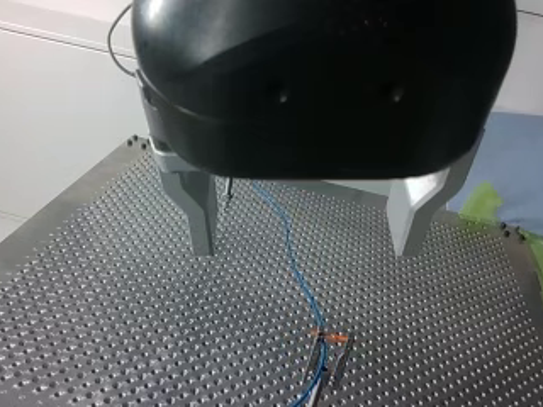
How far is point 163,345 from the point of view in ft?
1.980

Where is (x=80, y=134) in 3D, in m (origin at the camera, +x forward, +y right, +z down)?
(1.668, -0.616, -0.221)

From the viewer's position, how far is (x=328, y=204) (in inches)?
38.68

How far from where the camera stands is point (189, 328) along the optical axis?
63.5 centimetres

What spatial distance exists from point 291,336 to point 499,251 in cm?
48.9

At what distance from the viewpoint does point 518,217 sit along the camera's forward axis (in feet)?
3.463

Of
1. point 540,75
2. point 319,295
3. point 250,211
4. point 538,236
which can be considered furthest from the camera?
point 540,75

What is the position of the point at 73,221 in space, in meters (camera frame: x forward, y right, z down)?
(0.788, -0.303, 0.027)

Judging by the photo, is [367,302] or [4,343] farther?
[367,302]

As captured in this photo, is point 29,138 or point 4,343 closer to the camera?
point 4,343

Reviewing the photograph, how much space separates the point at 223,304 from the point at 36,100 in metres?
1.258

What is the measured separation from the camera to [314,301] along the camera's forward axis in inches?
28.32

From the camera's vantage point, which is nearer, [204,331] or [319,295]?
[204,331]

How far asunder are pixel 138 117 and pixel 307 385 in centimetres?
120.9

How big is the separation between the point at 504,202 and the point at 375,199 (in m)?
0.282

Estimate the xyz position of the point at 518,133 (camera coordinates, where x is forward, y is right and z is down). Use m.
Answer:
(1.323, 0.624, -0.178)

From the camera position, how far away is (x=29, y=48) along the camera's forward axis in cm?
155.5

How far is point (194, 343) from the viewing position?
0.614 m

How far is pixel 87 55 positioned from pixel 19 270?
1.030 m

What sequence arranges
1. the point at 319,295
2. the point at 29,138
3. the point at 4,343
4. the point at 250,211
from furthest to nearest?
the point at 29,138 > the point at 250,211 > the point at 319,295 > the point at 4,343

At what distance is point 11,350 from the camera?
558 millimetres

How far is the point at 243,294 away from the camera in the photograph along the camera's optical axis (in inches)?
27.94

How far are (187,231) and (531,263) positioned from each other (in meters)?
0.609
